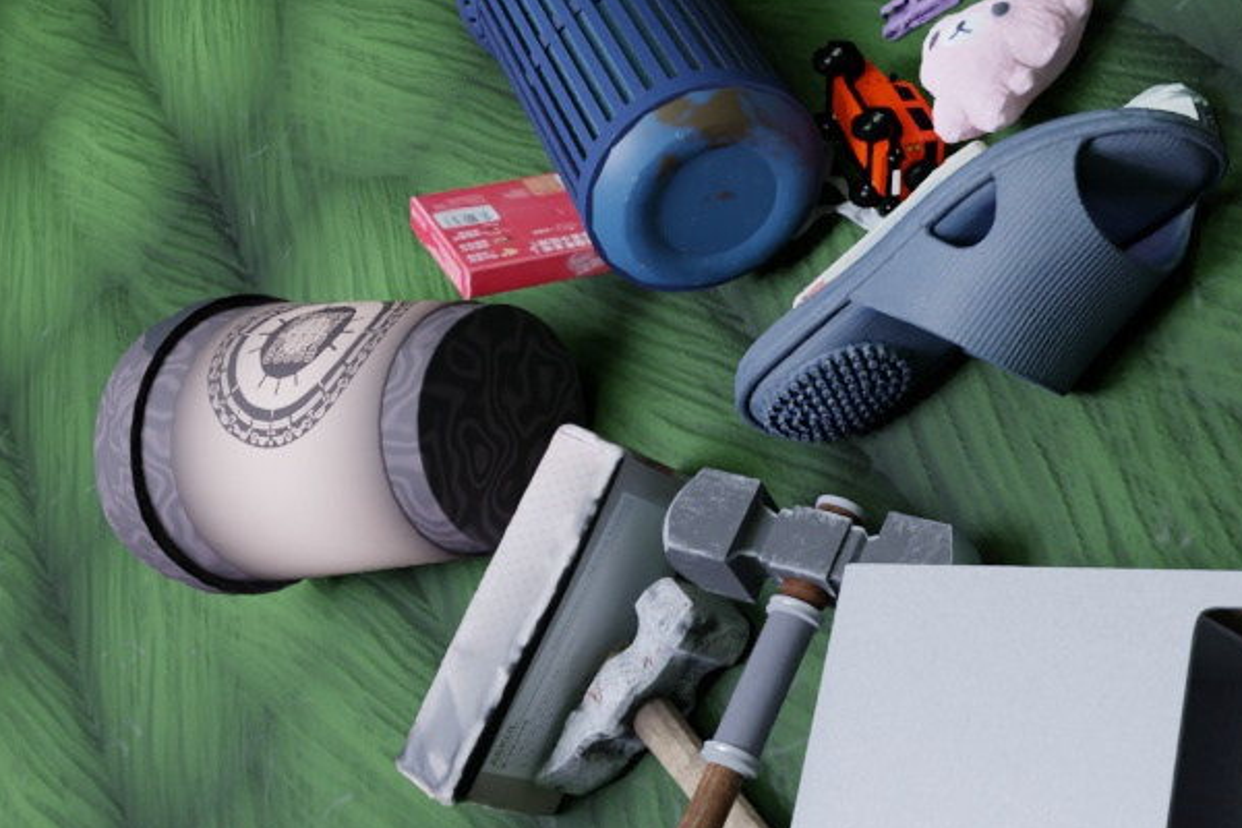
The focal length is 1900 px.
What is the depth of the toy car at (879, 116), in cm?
96.3
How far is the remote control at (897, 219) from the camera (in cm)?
90.8
